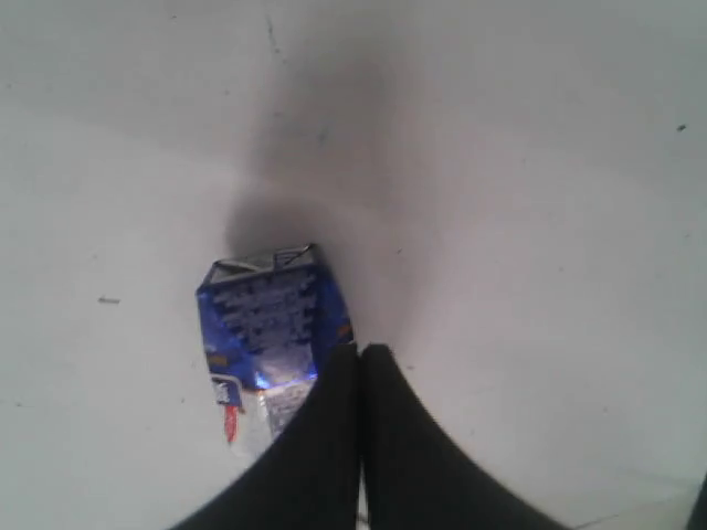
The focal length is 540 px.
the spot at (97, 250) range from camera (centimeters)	22
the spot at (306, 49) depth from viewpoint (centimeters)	21
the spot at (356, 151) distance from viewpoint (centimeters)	22
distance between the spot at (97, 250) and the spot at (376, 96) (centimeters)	13
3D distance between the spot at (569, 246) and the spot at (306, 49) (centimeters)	14
